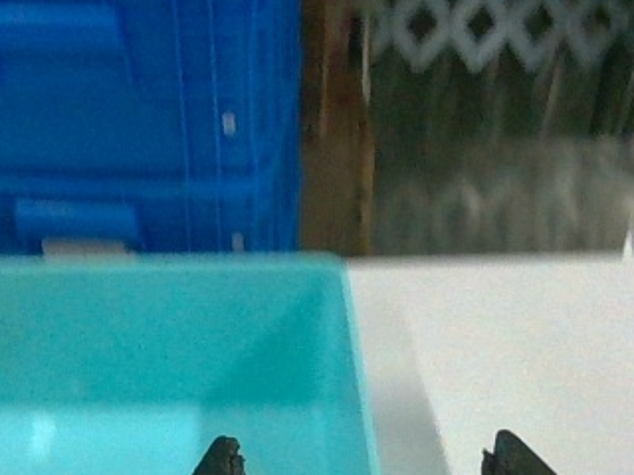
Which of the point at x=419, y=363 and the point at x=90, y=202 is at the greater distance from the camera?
point at x=90, y=202
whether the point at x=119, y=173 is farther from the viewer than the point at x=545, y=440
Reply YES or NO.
YES
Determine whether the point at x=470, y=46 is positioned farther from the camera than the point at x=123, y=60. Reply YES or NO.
YES
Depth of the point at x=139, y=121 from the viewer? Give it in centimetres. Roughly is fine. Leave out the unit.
63
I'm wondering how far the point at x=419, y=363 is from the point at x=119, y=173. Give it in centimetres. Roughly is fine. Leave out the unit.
30
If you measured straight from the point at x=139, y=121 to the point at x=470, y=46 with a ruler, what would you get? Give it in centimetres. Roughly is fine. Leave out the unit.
103
